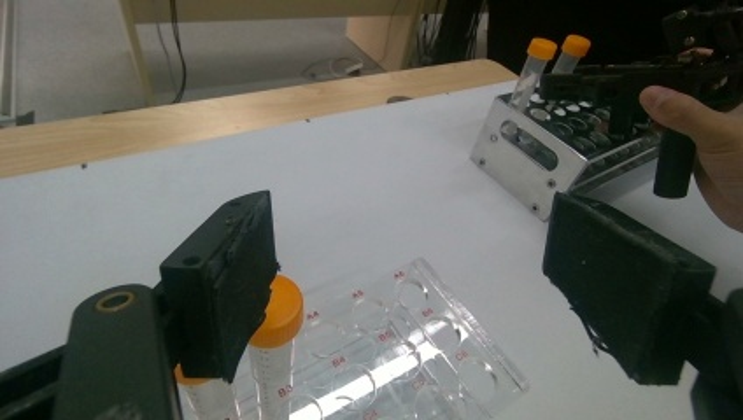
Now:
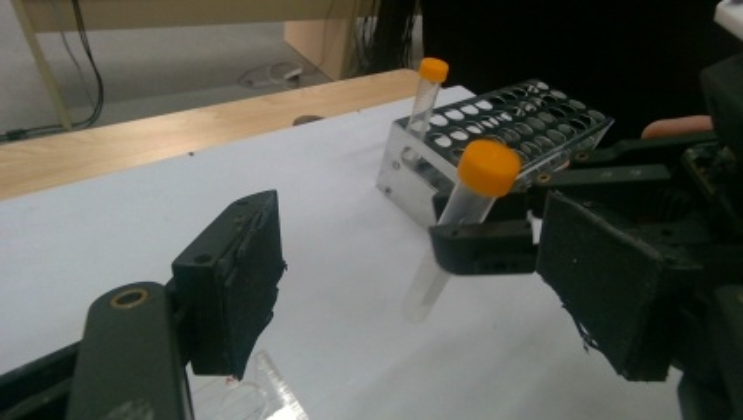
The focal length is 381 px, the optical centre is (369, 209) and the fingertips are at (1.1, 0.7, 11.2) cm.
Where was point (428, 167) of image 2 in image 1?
[526, 139]
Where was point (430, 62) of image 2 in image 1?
[540, 42]
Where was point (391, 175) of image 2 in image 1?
[487, 148]
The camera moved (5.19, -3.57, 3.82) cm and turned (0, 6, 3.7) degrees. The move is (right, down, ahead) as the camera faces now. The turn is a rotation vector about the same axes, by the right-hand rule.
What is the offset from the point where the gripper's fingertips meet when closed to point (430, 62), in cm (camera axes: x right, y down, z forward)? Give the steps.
Match in image 1: (540, 42)
Lens distortion: small
Without the rotation = (540, 42) rotated by (0, -6, -3.7) degrees = (484, 39)
Parallax in x = 484 - 430 = 54 px
Pixels from centre = 484 - 369 = 115 px
Depth = (focal length × move right - pixels from centre × move ahead) / parallax = (381 × 5.19 - 115 × 3.82) / 54 = (1977.39 - 439.3) / 54 = 1538.09 / 54 = 28.5 cm
Right of the camera = (x - centre x) × depth / focal length = (430 - 369) × 28.5 / 381 = 4.6 cm
Down from the camera = (y - centre y) × depth / focal length = (62 - 209) × 28.5 / 381 = -11.0 cm
Offset = (right, down, depth) - fingertips = (4.6, -11.0, 28.5) - (1.1, 0.7, 11.2) = (3.5, -11.7, 17.3) cm
Between the fingers? no
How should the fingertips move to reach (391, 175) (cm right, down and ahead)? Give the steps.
Match in image 1: (487, 148)
Lens distortion: small
Without the rotation = (487, 148) rotated by (0, -6, -3.7) degrees = (440, 144)
Parallax in x = 440 - 391 = 49 px
Pixels from centre = 440 - 369 = 71 px
Depth = (focal length × move right - pixels from centre × move ahead) / parallax = (381 × 5.19 - 71 × 3.82) / 49 = (1977.39 - 271.22) / 49 = 1706.17 / 49 = 34.8 cm
Right of the camera = (x - centre x) × depth / focal length = (391 - 369) × 34.8 / 381 = 2.0 cm
Down from the camera = (y - centre y) × depth / focal length = (175 - 209) × 34.8 / 381 = -3.1 cm
Offset = (right, down, depth) - fingertips = (2.0, -3.1, 34.8) - (1.1, 0.7, 11.2) = (0.9, -3.8, 23.6) cm
Between the fingers? no
